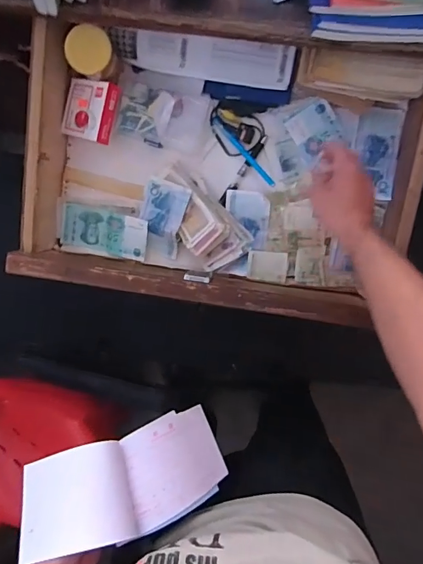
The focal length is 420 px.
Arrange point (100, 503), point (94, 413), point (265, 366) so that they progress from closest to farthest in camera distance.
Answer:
point (100, 503), point (94, 413), point (265, 366)

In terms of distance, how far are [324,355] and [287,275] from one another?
0.68 metres

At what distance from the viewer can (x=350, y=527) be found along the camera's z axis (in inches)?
18.02

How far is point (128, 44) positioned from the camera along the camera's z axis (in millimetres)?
629

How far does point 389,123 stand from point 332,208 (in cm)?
24.5

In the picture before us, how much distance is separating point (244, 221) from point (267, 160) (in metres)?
0.10

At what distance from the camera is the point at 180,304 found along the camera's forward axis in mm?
1466

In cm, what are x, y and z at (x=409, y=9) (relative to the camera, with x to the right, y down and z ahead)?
(22.3, -30.7, 47.0)

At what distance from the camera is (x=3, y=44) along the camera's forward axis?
0.87 m

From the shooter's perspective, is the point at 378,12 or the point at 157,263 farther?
the point at 157,263

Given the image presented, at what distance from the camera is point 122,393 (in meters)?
1.20

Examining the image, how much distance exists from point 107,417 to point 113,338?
0.31 m

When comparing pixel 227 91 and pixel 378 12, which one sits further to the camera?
pixel 227 91

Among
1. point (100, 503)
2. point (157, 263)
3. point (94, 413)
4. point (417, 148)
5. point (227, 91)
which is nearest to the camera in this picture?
point (100, 503)

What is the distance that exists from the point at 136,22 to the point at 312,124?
29.0 centimetres

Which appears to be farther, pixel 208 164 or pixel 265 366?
pixel 265 366

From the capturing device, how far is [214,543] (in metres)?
0.37

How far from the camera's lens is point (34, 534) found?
43.1 cm

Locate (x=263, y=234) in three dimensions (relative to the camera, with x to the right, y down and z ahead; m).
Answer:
(0.085, -0.079, 0.686)

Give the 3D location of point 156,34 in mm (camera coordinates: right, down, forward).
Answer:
(-81, -361, 610)

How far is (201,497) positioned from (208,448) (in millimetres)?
60

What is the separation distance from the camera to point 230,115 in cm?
66.4

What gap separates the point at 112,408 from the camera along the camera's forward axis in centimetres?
118.5
